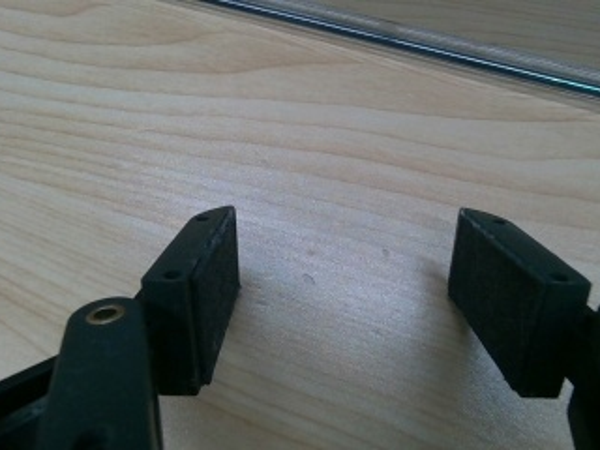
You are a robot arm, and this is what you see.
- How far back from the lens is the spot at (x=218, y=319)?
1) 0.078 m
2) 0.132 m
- 1
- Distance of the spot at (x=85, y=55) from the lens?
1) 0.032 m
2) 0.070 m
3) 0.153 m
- 3
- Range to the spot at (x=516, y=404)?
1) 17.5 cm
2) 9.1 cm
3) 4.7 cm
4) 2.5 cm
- 2
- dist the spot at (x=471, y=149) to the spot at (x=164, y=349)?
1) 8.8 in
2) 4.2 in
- 2
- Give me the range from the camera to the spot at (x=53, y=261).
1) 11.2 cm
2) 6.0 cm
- 1
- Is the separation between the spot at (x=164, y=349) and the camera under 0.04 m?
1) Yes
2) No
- 2
